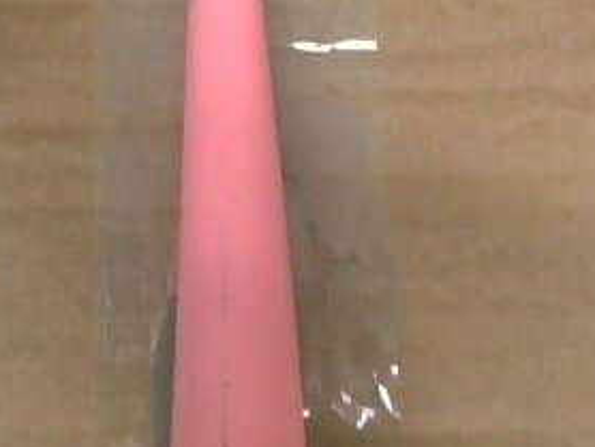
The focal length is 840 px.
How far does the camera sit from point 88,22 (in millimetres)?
122

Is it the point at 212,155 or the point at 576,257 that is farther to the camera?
the point at 576,257

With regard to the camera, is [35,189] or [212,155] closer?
[212,155]

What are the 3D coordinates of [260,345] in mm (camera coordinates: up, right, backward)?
(-12, -4, -80)

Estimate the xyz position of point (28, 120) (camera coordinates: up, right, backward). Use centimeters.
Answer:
(1.5, -3.9, -11.9)

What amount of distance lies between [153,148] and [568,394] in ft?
0.232

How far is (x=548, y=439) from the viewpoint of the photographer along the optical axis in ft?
0.409

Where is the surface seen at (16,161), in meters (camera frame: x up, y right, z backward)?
(0.009, -0.041, -0.118)

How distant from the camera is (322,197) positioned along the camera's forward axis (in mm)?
123

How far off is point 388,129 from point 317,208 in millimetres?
16

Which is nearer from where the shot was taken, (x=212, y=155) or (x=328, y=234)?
(x=212, y=155)

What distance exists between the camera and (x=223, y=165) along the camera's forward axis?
0.301 feet

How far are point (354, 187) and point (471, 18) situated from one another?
0.033 m

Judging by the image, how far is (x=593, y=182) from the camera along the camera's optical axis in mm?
130

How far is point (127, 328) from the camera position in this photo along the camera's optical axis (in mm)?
118

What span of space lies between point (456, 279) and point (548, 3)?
46 millimetres

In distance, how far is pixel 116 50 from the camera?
12.2 centimetres

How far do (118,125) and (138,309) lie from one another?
2.7cm

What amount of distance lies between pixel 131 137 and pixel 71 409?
0.040 m

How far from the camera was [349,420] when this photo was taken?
121 mm

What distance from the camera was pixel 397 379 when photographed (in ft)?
0.402
